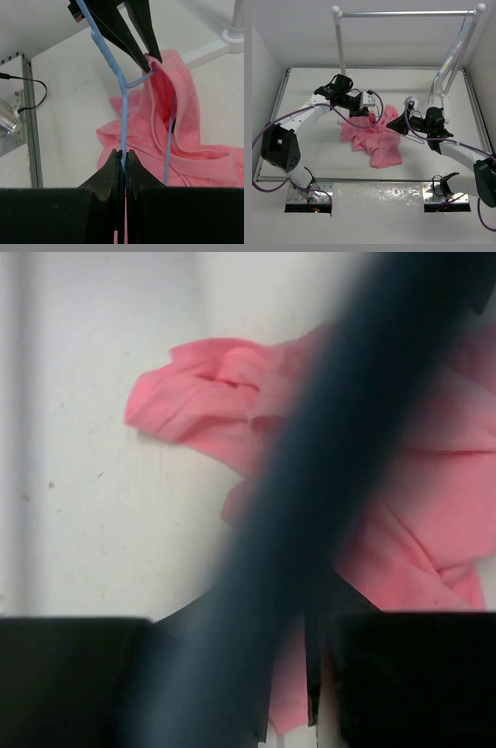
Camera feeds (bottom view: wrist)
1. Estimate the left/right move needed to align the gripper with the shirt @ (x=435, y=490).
About 8.9 centimetres to the right, I think.
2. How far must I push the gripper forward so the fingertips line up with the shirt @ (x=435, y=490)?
Approximately 8.8 centimetres.
